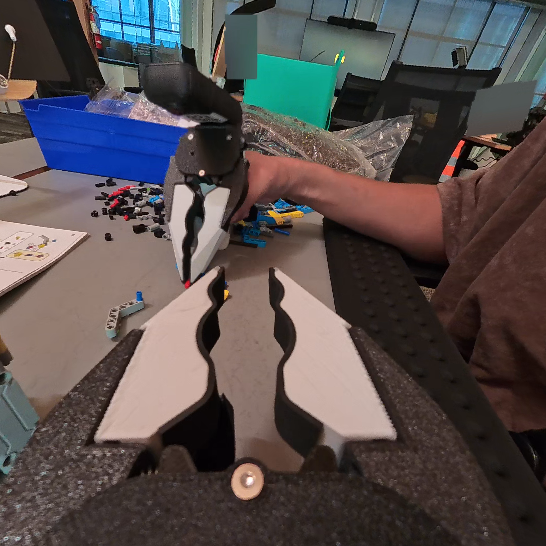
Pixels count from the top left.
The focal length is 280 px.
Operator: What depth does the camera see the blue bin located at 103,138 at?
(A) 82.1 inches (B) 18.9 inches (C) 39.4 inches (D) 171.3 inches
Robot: (B) 18.9 inches
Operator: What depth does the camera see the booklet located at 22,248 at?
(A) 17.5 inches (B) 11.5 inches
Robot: (B) 11.5 inches
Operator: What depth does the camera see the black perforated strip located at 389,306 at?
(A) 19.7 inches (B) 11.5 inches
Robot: (B) 11.5 inches
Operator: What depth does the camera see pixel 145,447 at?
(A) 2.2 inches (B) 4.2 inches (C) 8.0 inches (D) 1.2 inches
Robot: (A) 2.2 inches
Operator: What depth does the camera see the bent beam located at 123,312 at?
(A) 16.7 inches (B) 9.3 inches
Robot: (B) 9.3 inches
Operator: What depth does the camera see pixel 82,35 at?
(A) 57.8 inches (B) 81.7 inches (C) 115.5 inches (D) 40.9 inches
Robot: (A) 57.8 inches
